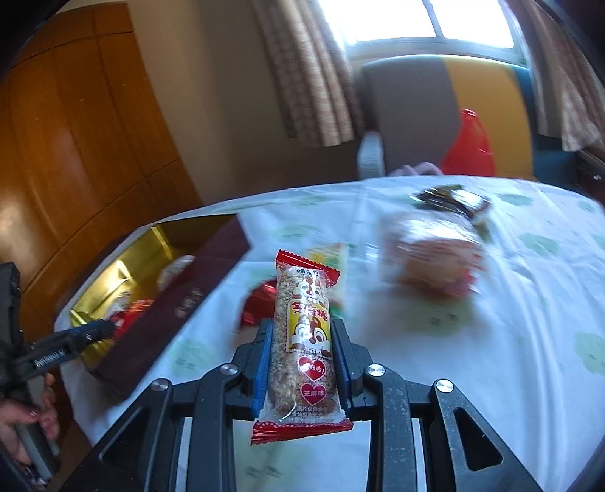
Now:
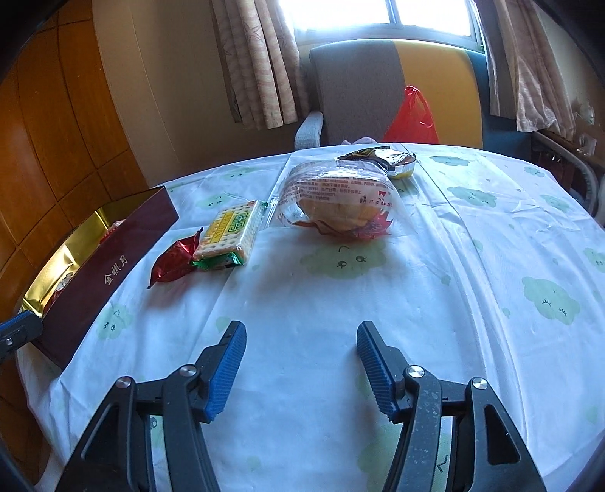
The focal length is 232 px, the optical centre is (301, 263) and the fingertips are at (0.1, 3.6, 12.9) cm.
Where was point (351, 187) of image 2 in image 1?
[449, 250]
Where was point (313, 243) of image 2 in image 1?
[407, 297]
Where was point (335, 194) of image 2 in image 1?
[436, 256]
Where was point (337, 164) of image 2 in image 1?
[432, 218]
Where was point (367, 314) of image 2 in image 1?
[456, 373]
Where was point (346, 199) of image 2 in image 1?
[444, 260]
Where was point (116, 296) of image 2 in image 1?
[189, 331]
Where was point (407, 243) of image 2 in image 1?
[489, 301]
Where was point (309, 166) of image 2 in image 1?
[404, 218]
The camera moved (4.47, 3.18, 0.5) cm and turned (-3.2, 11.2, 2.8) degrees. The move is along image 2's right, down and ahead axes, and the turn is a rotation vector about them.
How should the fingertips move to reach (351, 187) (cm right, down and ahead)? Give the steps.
Match in image 1: (449, 250)
Lens distortion: noticeable, but triangulation still works here
With the camera's turn undone = (449, 250) rotated by (3.2, -11.2, -2.8) degrees = (391, 233)
Disparity in y = 233 - 187 = 46 px
Pixels from centre = 233 - 263 = -30 px
Depth = (focal length * move down - pixels from centre * move ahead) / disparity = (232 * 3.18 - (-30) * 0.5) / 46 = (737.76 - (-15)) / 46 = 752.76 / 46 = 16.4 cm
Right of the camera ≈ 3.7 cm
Down from the camera ≈ -5.6 cm
From the fingertips = (right, down, depth) - fingertips = (3.7, -5.6, 16.4) - (0.1, 3.6, 12.9) = (3.6, -9.2, 3.5) cm
Between the fingers? no
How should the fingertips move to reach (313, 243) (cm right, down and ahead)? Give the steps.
Match in image 1: (407, 297)
Lens distortion: too large to triangulate
Depth by eye ≈ 19.7 cm
Right of the camera = (x - centre x) * depth / focal length = (313 - 301) * 19.7 / 232 = 1.0 cm
Down from the camera = (y - centre y) * depth / focal length = (243 - 263) * 19.7 / 232 = -1.7 cm
From the fingertips = (right, down, depth) - fingertips = (1.0, -1.7, 19.7) - (0.1, 3.6, 12.9) = (0.9, -5.3, 6.8) cm
Between the fingers? no
